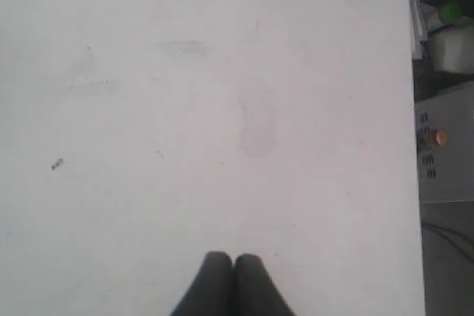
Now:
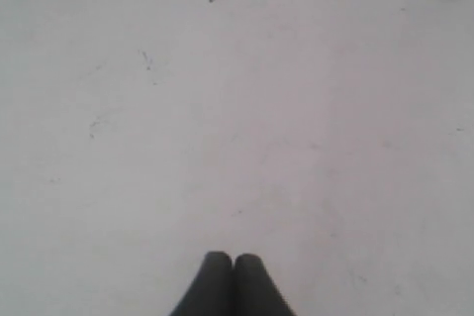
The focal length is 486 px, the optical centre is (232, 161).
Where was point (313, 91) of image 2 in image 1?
[154, 237]
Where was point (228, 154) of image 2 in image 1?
[76, 301]
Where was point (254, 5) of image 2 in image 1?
[99, 168]
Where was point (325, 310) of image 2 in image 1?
out of view
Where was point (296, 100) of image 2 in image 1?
[139, 246]
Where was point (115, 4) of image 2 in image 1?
out of view
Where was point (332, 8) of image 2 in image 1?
[168, 165]
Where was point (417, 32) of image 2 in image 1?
[239, 180]
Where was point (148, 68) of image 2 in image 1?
out of view
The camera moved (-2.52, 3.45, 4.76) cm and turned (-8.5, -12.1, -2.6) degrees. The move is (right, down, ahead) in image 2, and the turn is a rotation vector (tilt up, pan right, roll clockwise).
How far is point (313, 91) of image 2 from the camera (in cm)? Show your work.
Match in image 1: (154, 237)
Lens distortion: small
Without the rotation = (154, 237) rotated by (8.5, 12.1, 2.6) degrees = (256, 162)
Parallax in y = 162 − 91 = 71 px
Pixels from centre = 162 − 161 = 1 px
Depth = (focal length × move down − pixels from centre × move ahead) ÷ parallax = (486 × 3.45 − 1 × 4.76) ÷ 71 = (1676.7 − 4.76) ÷ 71 = 1671.94 ÷ 71 = 23.5 cm
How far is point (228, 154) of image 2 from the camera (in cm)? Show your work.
Match in image 1: (76, 301)
Lens distortion: small
Without the rotation = (76, 301) rotated by (8.5, 12.1, 2.6) degrees = (182, 217)
Parallax in y = 217 − 154 = 63 px
Pixels from centre = 217 − 161 = 56 px
Depth = (focal length × move down − pixels from centre × move ahead) ÷ parallax = (486 × 3.45 − 56 × 4.76) ÷ 63 = (1676.7 − 266.56) ÷ 63 = 1410.14 ÷ 63 = 22.4 cm
